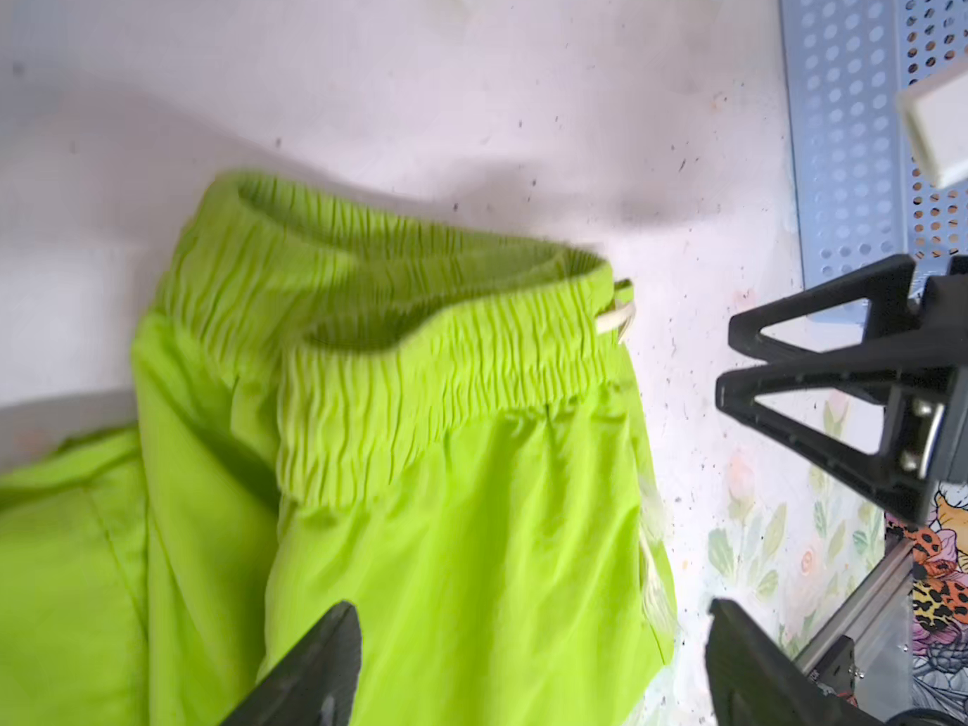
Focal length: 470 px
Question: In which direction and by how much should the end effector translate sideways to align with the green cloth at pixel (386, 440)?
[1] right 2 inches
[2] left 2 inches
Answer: 2

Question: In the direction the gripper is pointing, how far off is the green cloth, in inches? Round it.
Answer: 3 inches

